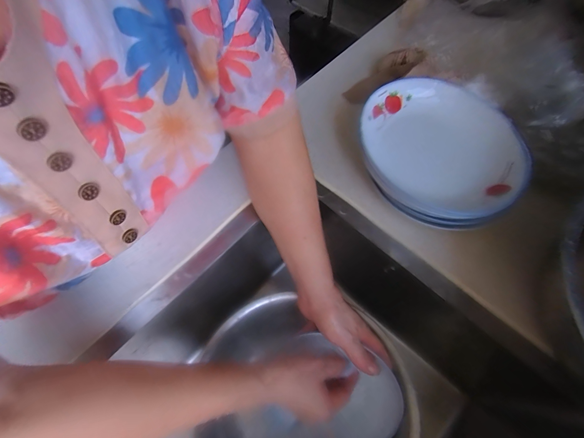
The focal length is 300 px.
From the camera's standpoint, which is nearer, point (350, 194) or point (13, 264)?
point (13, 264)

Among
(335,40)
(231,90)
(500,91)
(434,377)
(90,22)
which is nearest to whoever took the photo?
(90,22)

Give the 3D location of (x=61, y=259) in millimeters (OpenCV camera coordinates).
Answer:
(-151, 27, 194)

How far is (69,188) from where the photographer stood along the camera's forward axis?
17.5 cm

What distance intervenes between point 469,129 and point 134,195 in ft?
1.116

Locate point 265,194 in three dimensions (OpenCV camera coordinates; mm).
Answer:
(-28, -26, 316)

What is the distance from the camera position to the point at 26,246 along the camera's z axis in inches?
6.60

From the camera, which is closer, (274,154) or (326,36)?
(274,154)

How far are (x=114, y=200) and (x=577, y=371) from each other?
388mm

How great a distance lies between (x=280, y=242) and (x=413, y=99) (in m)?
0.227

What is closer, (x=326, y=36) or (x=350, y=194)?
(x=350, y=194)

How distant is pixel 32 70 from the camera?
0.129m

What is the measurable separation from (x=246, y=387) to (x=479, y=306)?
0.244 meters

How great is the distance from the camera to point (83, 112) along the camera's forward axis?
159mm

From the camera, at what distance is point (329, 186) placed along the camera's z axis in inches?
14.52

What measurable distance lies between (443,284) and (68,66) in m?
0.348

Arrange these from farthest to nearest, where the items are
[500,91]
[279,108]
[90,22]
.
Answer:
[500,91] > [279,108] > [90,22]

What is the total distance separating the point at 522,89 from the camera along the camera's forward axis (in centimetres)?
35.6

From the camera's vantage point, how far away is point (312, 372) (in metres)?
0.316

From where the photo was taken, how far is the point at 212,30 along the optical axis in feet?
0.600

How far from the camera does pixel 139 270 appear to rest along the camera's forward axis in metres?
0.323

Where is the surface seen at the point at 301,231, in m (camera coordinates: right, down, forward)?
(0.010, 0.014, 0.318)

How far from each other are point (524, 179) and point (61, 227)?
15.91 inches
